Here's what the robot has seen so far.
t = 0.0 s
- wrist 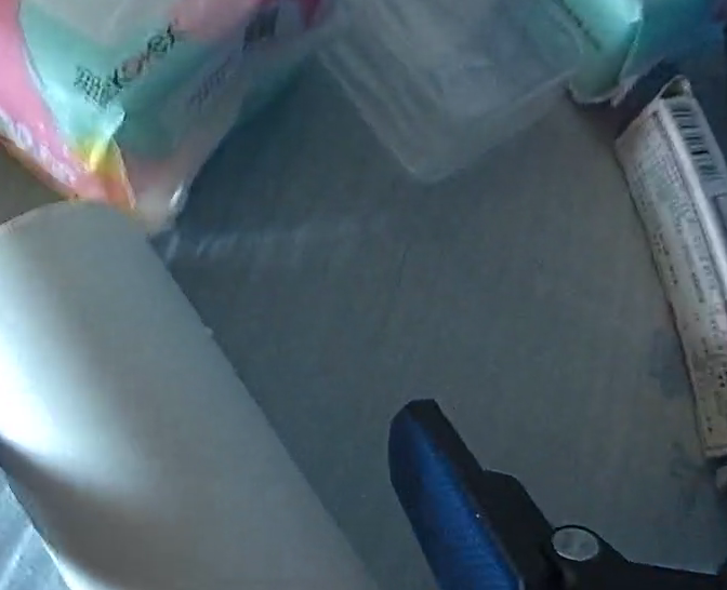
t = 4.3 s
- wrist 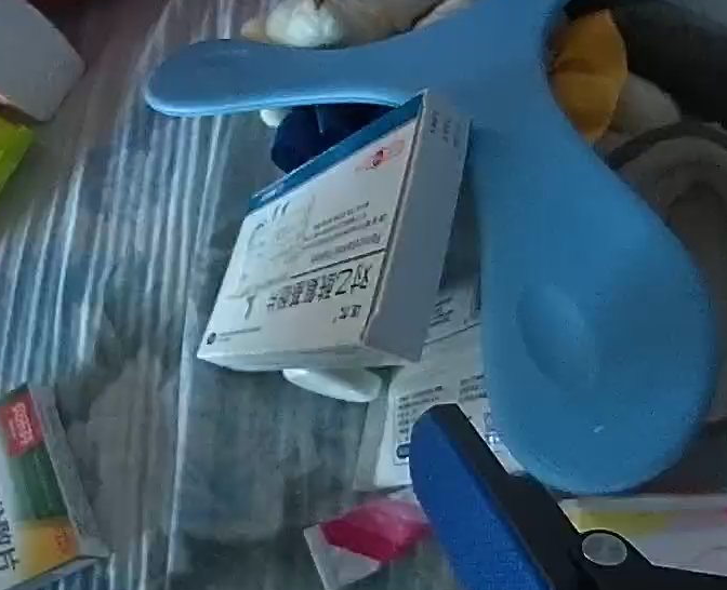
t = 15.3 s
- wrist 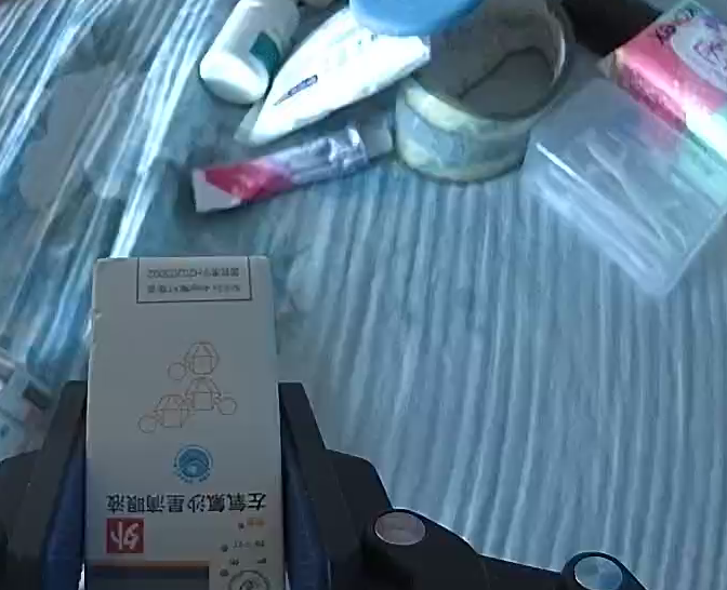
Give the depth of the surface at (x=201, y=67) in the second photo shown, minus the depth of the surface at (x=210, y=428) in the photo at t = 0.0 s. 174mm.
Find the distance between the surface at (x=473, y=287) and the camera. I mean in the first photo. Approx. 165mm.
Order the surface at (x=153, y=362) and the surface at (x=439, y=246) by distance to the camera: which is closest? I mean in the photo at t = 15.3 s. The surface at (x=153, y=362).
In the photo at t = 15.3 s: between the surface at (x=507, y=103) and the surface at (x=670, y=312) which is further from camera The surface at (x=507, y=103).
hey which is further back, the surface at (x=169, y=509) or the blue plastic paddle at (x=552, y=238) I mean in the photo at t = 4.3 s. The surface at (x=169, y=509).
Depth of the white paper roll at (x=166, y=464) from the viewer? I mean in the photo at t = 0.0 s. Approx. 92mm.
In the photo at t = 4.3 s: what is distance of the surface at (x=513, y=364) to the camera Approx. 147mm.
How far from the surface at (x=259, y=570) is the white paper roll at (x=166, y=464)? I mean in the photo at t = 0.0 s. Approx. 21mm.
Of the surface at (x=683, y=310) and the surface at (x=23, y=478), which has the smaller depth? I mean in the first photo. The surface at (x=23, y=478).
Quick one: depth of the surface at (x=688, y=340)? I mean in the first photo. Approx. 175mm.
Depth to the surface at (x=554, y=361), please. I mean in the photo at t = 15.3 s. Approx. 248mm.
